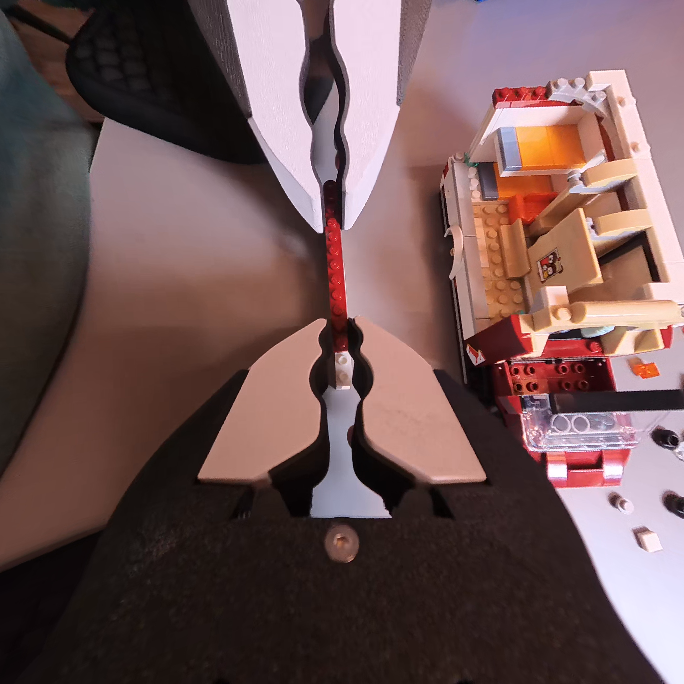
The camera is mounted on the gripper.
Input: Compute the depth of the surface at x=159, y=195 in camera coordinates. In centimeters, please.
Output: 19.7
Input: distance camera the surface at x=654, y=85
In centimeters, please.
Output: 21.5
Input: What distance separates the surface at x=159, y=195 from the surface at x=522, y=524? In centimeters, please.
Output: 25.4
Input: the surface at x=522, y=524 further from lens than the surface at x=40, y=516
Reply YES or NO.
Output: NO.
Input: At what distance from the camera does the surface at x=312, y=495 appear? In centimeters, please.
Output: 15.6
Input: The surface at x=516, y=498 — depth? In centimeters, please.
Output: 6.0
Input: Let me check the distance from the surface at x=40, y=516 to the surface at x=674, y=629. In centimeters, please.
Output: 33.2
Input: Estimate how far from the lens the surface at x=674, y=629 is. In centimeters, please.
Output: 14.3
